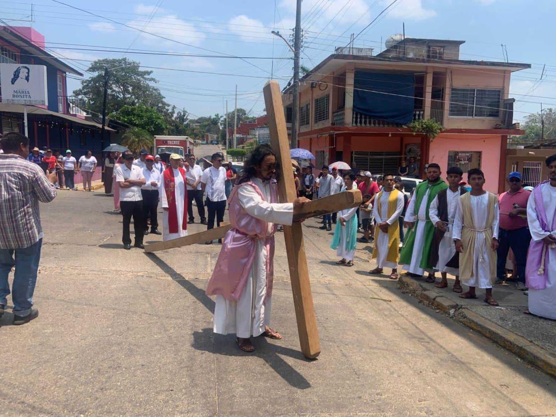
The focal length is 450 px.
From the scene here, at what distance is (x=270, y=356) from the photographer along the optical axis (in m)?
3.85

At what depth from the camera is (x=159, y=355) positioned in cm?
374

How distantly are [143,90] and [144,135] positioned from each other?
1862 centimetres

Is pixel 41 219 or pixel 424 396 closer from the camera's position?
pixel 424 396

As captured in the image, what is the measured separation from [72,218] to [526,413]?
10189 mm

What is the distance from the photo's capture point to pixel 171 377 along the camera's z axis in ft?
11.1

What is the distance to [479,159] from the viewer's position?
950 inches

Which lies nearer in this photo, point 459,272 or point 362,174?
point 459,272

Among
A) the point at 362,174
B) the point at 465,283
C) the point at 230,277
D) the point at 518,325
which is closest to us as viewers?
the point at 230,277

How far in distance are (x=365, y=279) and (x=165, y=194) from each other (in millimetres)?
3808

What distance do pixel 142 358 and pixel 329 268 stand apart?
471cm

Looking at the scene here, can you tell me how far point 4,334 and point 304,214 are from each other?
9.36 feet

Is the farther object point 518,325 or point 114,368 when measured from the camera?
point 518,325

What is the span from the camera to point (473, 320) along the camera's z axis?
16.9 feet

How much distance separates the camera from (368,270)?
8031 millimetres

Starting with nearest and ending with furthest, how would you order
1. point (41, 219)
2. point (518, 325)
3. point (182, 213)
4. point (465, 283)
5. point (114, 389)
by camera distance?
1. point (114, 389)
2. point (518, 325)
3. point (465, 283)
4. point (182, 213)
5. point (41, 219)

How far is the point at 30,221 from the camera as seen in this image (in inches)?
165

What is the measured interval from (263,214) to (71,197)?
1432 cm

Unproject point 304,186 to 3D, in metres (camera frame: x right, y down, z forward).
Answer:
(0.88, -0.75, 15.21)

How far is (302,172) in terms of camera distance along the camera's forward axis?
1616 cm

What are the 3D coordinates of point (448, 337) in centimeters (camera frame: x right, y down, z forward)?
(180, 136, 476)

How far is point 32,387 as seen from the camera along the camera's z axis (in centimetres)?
313

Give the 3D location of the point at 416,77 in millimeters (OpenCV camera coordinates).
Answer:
(7133, -6727, 23187)
